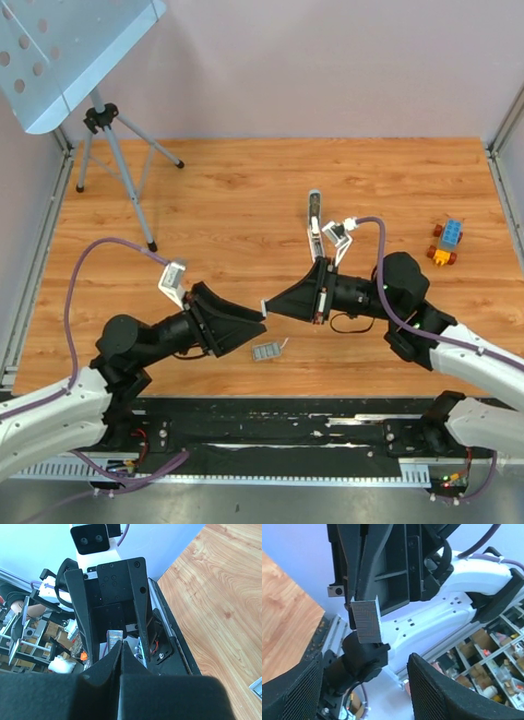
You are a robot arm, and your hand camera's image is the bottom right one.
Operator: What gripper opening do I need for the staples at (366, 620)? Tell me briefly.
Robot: roughly 1.3 cm
